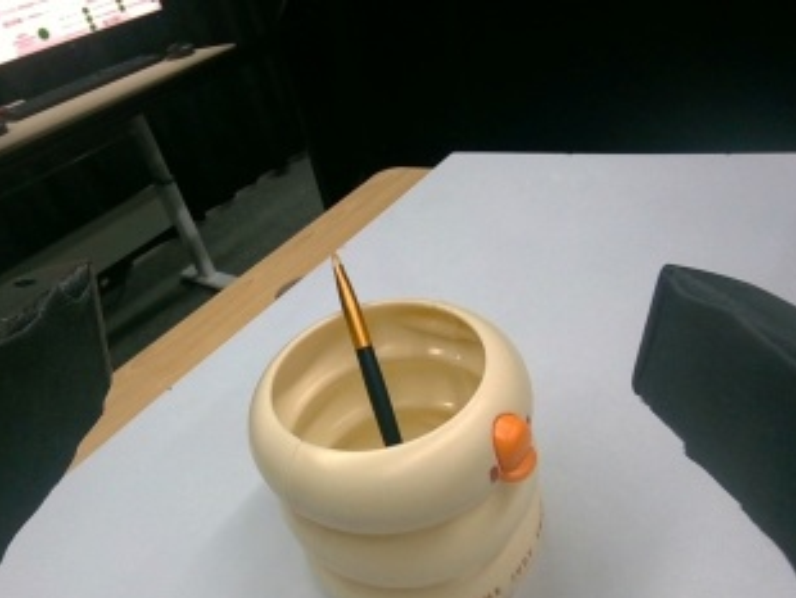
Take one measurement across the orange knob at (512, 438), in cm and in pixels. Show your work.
Real size ≈ 2.1 cm
Endpoints: (508, 413), (520, 478)
Size in the image = sqrt((520 - 508)^2 + (478 - 413)^2) = 66 px
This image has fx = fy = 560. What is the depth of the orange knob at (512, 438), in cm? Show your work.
Depth = focal length * real size / size in the image = 560 * 2.1 / 66 = 17.8 cm
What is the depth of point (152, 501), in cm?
31.2
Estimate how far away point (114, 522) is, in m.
0.307
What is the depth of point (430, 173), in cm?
58.9
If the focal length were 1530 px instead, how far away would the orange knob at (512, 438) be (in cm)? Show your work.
Depth = focal length * real size / size in the image = 1530 * 2.1 / 66 = 48.7 cm
